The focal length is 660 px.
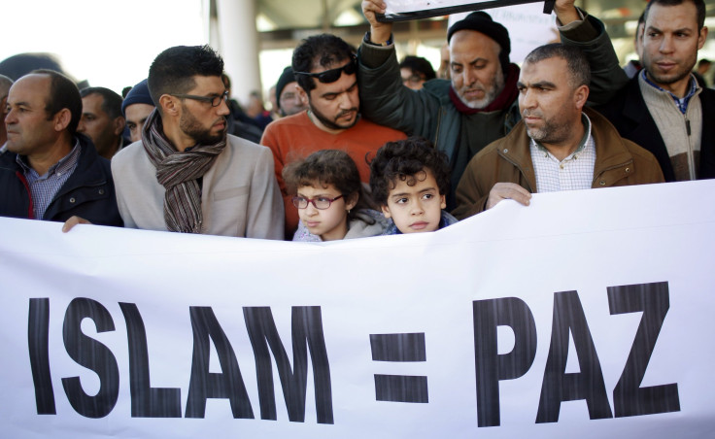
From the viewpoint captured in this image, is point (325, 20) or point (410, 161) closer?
point (410, 161)

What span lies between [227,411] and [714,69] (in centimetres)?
1024

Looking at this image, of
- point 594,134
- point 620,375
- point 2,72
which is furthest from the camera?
point 2,72

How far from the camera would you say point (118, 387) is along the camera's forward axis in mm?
2607

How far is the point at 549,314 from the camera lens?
2418 millimetres

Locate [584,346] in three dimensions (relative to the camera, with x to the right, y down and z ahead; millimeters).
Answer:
(826, 461, 2396)

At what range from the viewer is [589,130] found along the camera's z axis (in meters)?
3.08

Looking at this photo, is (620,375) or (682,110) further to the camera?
(682,110)

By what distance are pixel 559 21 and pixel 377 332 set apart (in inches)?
70.8

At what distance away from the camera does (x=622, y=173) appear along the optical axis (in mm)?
2977

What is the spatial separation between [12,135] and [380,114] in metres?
1.85

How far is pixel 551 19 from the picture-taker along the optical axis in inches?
185

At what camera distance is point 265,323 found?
2547mm

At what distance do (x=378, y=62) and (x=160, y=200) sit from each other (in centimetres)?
127

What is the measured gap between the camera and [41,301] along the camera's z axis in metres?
2.70

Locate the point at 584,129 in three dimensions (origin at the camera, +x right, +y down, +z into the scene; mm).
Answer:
(1074, -425, 3117)

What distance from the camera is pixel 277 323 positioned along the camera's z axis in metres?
2.54

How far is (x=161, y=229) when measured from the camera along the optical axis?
299 cm

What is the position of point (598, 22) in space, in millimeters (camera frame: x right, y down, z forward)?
(1177, -959, 3211)

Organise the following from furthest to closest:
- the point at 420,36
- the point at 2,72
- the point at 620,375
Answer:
the point at 420,36
the point at 2,72
the point at 620,375

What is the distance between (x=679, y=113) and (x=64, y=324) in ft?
9.95

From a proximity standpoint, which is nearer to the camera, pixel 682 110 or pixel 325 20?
pixel 682 110

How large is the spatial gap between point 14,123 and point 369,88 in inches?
70.3
